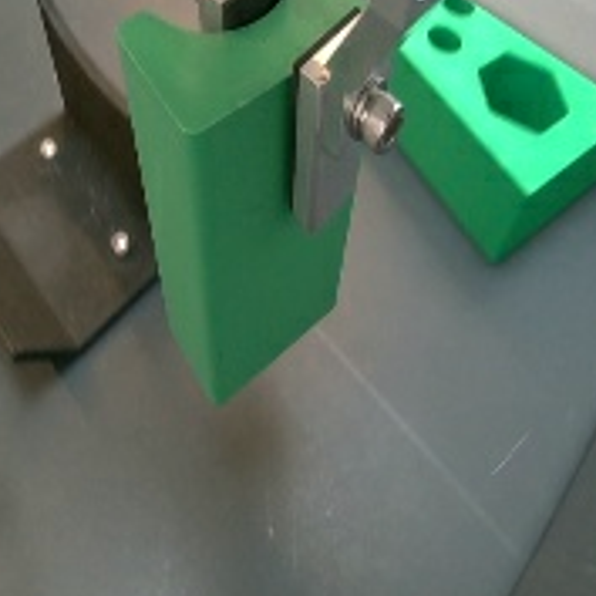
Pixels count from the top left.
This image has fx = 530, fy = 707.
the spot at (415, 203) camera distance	34 centimeters.
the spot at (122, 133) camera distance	28 centimeters.
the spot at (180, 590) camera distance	23 centimeters.
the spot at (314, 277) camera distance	20 centimeters.
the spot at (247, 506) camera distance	25 centimeters.
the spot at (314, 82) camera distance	12 centimeters.
